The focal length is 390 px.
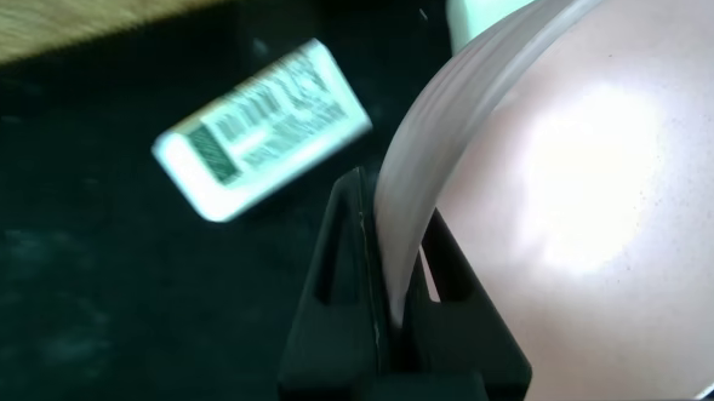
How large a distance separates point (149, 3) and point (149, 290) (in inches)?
5.21

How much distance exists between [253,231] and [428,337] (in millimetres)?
142

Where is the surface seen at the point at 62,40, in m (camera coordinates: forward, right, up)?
(0.163, -0.128, 0.070)

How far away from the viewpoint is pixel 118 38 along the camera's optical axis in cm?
17.3

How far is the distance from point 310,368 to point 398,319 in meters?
0.021

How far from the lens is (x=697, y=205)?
5.66 inches

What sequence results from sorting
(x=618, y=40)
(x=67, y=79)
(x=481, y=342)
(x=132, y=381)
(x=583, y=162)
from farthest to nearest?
1. (x=132, y=381)
2. (x=67, y=79)
3. (x=583, y=162)
4. (x=618, y=40)
5. (x=481, y=342)

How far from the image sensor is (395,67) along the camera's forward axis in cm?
20.4

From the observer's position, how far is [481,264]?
14.7 centimetres

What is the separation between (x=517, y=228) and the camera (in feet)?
0.486

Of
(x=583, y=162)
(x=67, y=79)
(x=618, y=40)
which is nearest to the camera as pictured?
(x=618, y=40)

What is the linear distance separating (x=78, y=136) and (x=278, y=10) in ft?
0.363

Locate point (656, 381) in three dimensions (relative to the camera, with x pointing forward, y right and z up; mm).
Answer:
(145, 108, -65)

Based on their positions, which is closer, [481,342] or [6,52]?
[481,342]

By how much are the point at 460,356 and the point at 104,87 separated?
7.39 inches

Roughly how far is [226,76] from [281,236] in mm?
83

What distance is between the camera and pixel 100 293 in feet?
0.606

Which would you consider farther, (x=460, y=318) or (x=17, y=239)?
(x=17, y=239)

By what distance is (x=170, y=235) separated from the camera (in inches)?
7.43

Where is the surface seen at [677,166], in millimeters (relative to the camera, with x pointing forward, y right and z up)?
(141, 113, 12)

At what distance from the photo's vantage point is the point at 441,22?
206 millimetres

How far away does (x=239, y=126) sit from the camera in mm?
153

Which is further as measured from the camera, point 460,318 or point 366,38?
point 366,38
